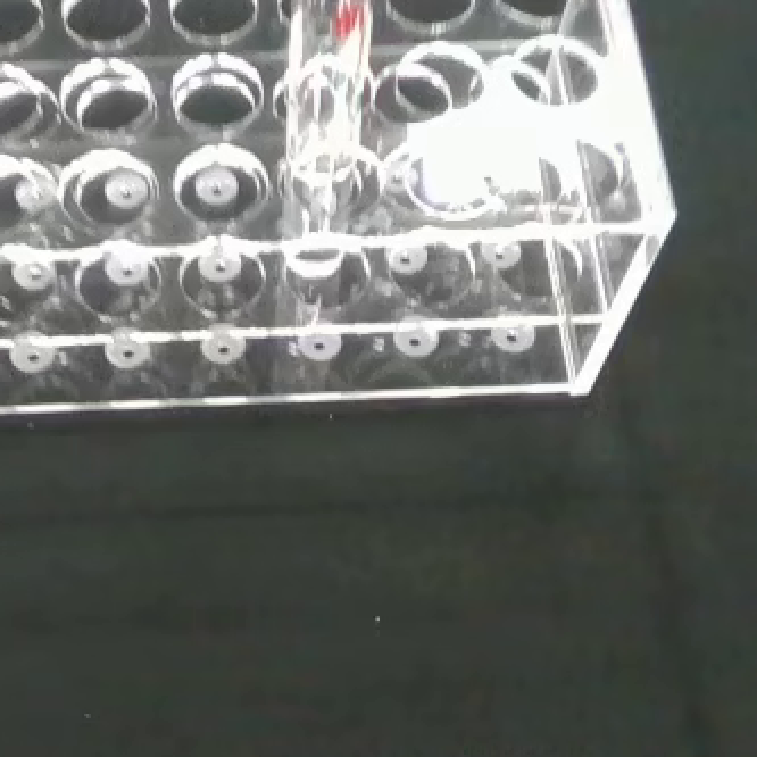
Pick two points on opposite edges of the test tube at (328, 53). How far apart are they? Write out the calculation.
Physical span ≈ 1.6 cm
Edge pixels: (288, 51), (368, 56)
Span in the image = √((368 − 288)² + (56 − 51)²) = 80 px
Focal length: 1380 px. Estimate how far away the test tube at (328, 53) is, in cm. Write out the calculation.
Distance = focal length × physical span / span in the image = 1380 × 1.6 / 80 = 27.6 cm
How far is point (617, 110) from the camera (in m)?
0.287
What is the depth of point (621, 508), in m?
0.324
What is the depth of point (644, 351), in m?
0.343
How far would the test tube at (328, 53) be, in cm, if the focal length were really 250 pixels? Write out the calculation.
Distance = focal length × physical span / span in the image = 250 × 1.6 / 80 = 5.0 cm
